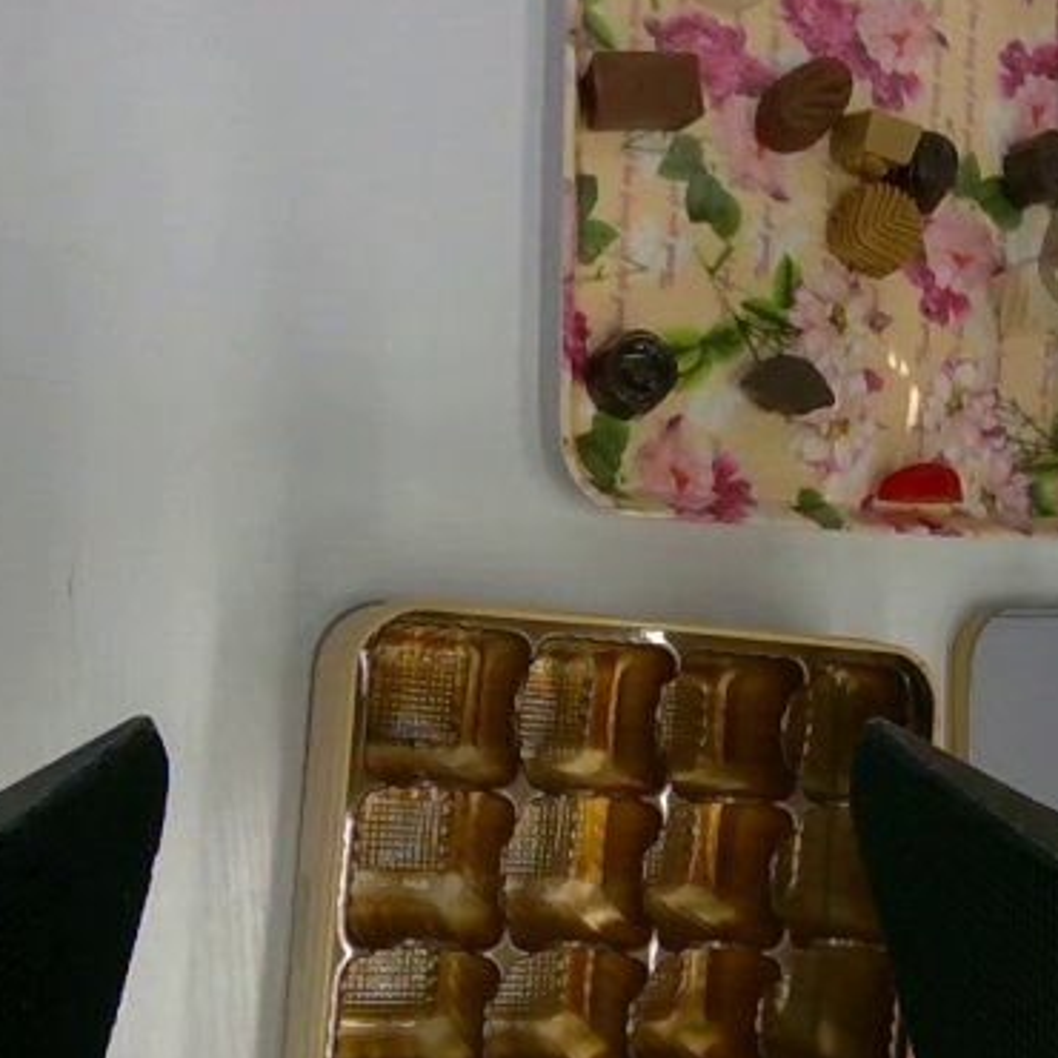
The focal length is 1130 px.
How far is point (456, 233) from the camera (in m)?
0.34
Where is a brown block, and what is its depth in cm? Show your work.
Pixel: (639, 90)
Opposite edges: (579, 91), (699, 91)
Size in pixels = 699 − 579 = 120 px
Actual size ≈ 3.8 cm
Distance from the camera = focal length × actual size / size in pixels = 1130 × 3.8 / 120 = 35.8 cm
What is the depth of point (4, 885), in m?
0.10
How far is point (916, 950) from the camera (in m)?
0.12
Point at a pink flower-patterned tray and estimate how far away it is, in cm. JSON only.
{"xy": [716, 467], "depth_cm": 37.2}
